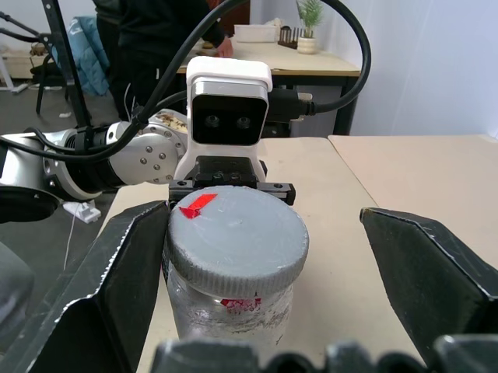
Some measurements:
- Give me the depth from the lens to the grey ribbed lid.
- 92 mm
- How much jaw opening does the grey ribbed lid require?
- 43 mm
